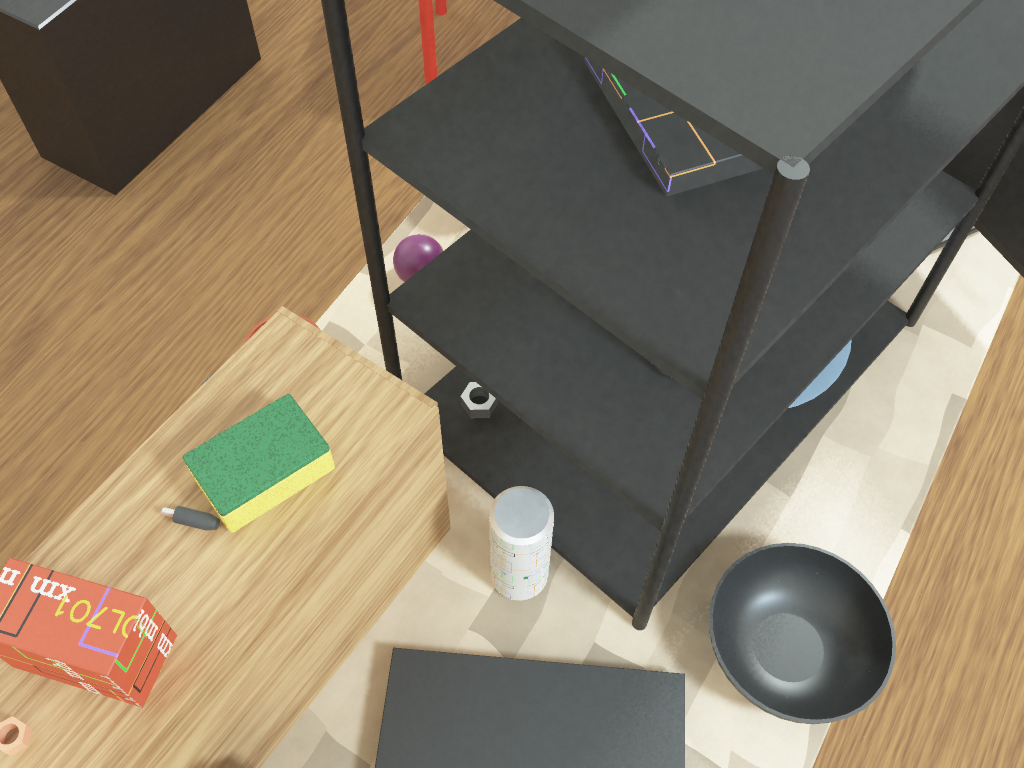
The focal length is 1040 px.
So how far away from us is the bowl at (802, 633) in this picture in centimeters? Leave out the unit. 93
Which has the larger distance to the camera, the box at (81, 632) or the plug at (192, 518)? plug
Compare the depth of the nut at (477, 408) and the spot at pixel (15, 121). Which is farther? spot at pixel (15, 121)
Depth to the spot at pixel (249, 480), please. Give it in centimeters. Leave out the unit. 72
